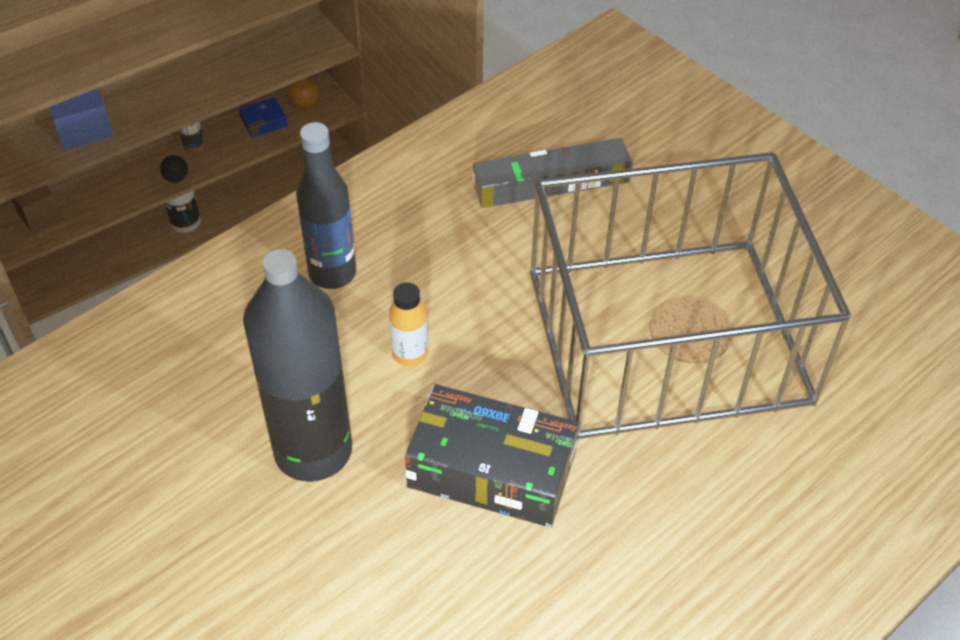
Comparing the coaster at <687, 322> with point <647, 26>, the nearer to the camera is the coaster at <687, 322>.
The distance of point <647, 26> from the bottle at <298, 371> is about 2.21 metres.
Measured from the camera, the box at <533, 166> is 1.58 metres away.
